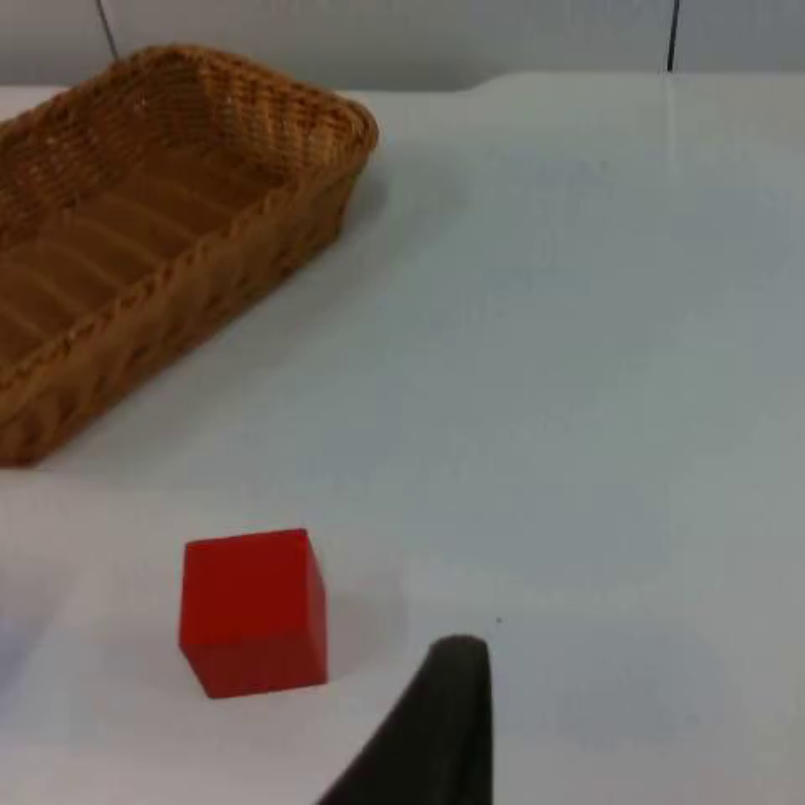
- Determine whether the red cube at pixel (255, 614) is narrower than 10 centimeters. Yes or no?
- yes
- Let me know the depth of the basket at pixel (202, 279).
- ~51.4 centimeters
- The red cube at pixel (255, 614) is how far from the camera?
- ~39.3 centimeters
